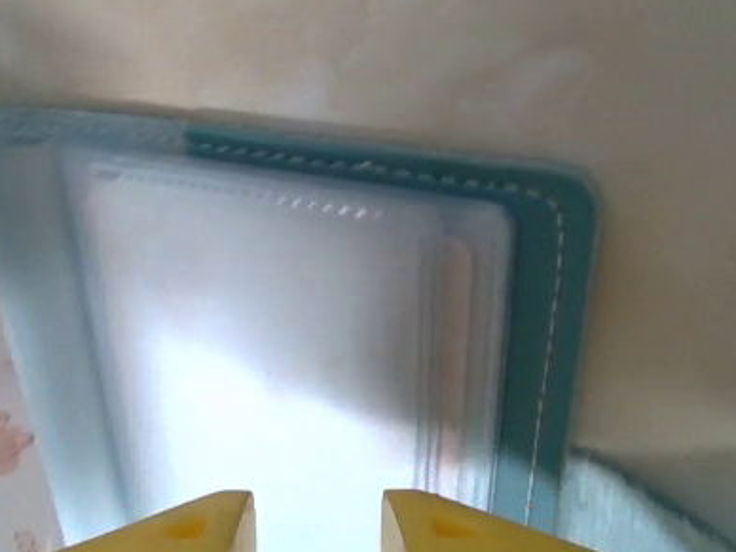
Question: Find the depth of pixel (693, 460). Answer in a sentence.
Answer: Measured from the camera, pixel (693, 460) is 99 mm away.

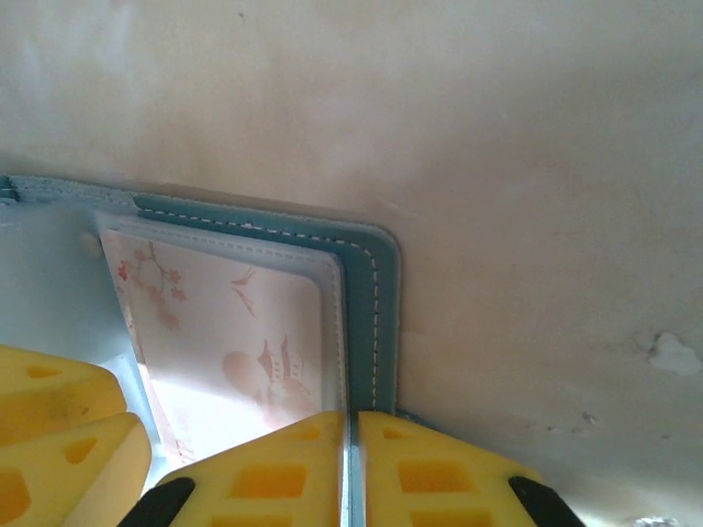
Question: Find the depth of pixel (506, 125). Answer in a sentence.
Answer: Measured from the camera, pixel (506, 125) is 58 mm away.

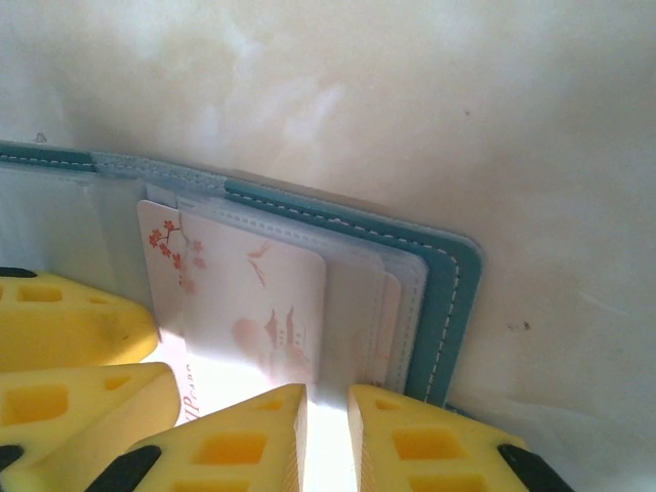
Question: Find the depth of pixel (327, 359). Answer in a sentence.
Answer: Measured from the camera, pixel (327, 359) is 92 mm away.

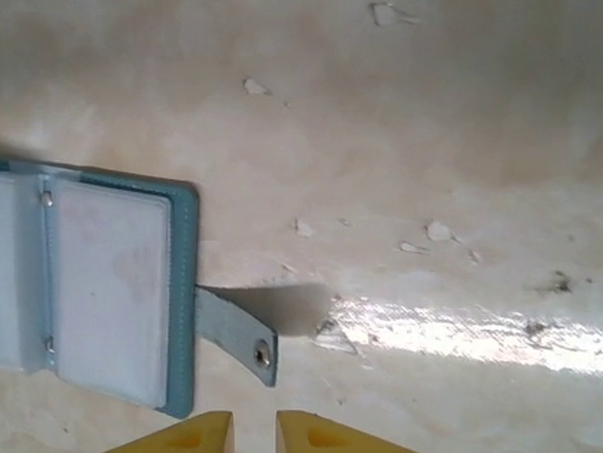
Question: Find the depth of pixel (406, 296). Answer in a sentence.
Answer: Measured from the camera, pixel (406, 296) is 202 mm away.

